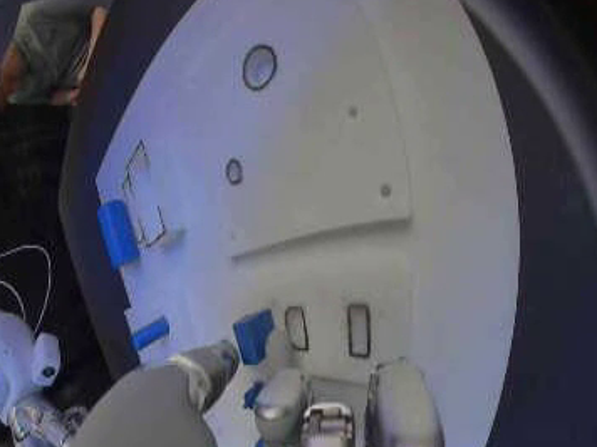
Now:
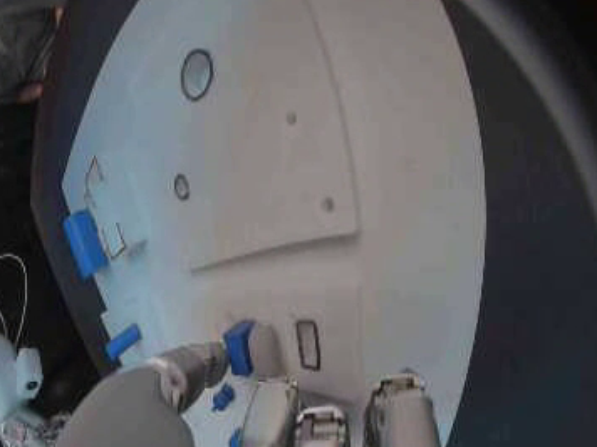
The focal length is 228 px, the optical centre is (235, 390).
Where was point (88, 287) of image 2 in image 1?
[113, 281]
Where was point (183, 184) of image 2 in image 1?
[236, 169]
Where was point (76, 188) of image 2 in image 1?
[113, 177]
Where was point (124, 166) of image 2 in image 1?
[170, 153]
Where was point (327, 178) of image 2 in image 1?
[384, 166]
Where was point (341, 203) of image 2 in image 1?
[397, 188]
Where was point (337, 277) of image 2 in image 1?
[389, 262]
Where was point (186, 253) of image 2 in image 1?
[233, 237]
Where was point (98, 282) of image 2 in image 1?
[124, 275]
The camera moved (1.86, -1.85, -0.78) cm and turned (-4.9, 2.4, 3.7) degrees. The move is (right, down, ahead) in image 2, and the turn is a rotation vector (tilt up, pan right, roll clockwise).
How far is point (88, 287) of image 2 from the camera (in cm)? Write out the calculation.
Same point in image 1: (113, 281)
Lens distortion: too large to triangulate
Depth by eye ≈ 29.9 cm
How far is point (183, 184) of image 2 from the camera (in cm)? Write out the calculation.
Same point in image 1: (236, 169)
Lens distortion: too large to triangulate
Depth by eye ≈ 10.7 cm
